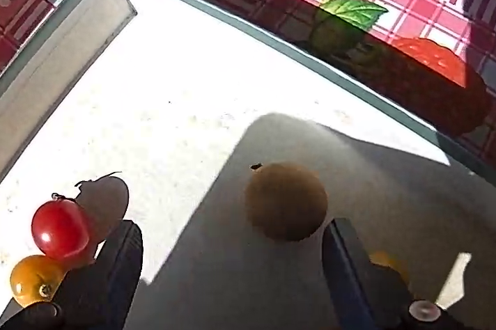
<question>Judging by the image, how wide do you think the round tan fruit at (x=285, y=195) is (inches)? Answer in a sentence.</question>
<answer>A gripper closing on the round tan fruit at (x=285, y=195) needs an opening of about 1.0 in.</answer>
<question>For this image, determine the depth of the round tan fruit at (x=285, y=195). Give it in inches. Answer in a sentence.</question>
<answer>The round tan fruit at (x=285, y=195) appears at a camera distance of 5.1 in.</answer>
